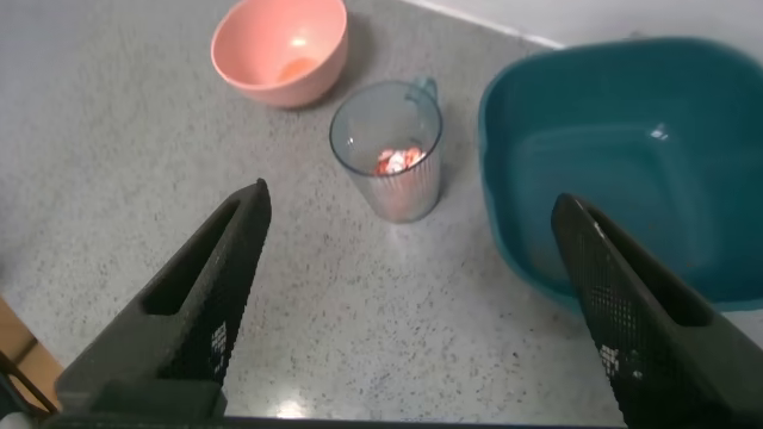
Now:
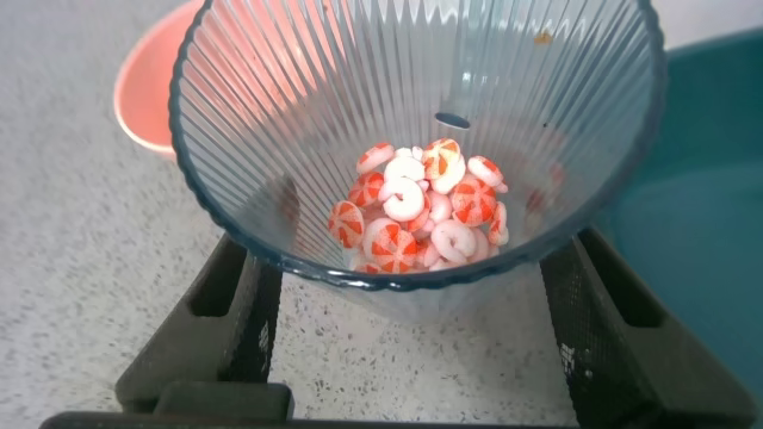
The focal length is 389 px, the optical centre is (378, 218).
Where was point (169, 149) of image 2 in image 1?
[250, 86]
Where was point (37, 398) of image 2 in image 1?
[152, 237]
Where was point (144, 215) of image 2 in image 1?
[217, 132]
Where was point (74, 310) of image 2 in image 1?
[171, 189]
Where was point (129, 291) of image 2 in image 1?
[208, 179]
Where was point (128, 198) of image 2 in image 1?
[205, 121]
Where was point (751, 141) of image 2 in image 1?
[601, 111]
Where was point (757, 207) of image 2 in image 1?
[600, 152]
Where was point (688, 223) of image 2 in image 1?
[558, 158]
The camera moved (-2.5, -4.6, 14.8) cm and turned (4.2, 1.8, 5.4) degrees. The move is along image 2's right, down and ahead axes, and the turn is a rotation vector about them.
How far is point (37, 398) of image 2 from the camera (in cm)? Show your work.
Match in image 1: (152, 237)
Lens distortion: small
With the camera's turn undone = (152, 237) rotated by (-4.2, -1.8, -5.4) degrees = (138, 289)
Shift in y = 289 - 398 = -109 px
Pixels from centre = 289 - 218 = 71 px
Depth = (focal length * move down - pixels from centre * move ahead) / shift = (389 * (-4.6) - 71 * 14.8) / (-109) = (-1789.4 - 1050.8) / (-109) = -2840.2 / (-109) = 26.1 cm
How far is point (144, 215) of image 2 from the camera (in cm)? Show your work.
Match in image 1: (217, 132)
Lens distortion: small
With the camera's turn undone = (217, 132) rotated by (-4.2, -1.8, -5.4) degrees = (198, 177)
Shift in x = 198 - 144 = 54 px
Pixels from centre = 198 - 378 = -180 px
Depth = (focal length * move right - pixels from centre * move ahead) / shift = (389 * (-2.5) - (-180) * 14.8) / 54 = (-972.5 - (-2664)) / 54 = 1691.5 / 54 = 31.3 cm
